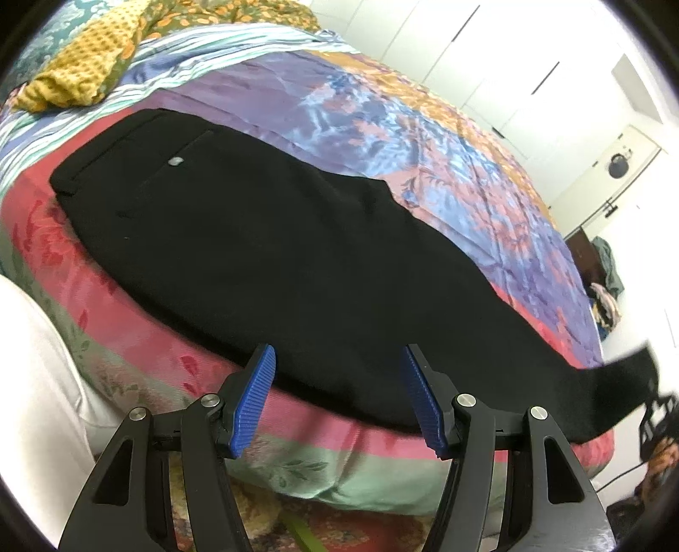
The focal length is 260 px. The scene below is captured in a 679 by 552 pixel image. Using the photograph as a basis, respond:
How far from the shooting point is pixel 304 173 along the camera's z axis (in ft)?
0.841

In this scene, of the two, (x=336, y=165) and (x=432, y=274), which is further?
(x=336, y=165)

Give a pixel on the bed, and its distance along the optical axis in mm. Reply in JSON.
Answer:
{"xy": [339, 471], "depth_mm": 142}

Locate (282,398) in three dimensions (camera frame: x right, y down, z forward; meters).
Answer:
(-0.032, 0.072, 0.147)

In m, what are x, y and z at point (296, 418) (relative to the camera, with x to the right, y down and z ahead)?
(-0.023, 0.085, 0.146)

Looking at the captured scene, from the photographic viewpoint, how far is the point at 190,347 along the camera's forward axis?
0.138 metres

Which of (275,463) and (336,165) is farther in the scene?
(336,165)

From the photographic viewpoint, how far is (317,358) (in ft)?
0.539

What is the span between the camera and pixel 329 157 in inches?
12.73

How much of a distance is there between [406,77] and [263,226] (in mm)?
1479

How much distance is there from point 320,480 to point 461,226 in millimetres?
394

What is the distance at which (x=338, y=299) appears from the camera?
0.641 ft

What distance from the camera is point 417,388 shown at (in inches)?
3.48

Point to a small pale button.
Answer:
(175, 161)

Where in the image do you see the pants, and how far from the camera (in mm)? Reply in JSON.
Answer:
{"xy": [271, 254], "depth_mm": 193}

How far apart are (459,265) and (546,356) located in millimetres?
212

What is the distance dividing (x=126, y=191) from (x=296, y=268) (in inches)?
6.46

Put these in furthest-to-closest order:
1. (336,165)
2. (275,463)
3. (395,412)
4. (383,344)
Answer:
(336,165) → (383,344) → (395,412) → (275,463)

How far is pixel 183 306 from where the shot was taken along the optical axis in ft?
0.467

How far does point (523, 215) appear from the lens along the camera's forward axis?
57.7cm

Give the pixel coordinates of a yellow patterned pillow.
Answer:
(85, 68)
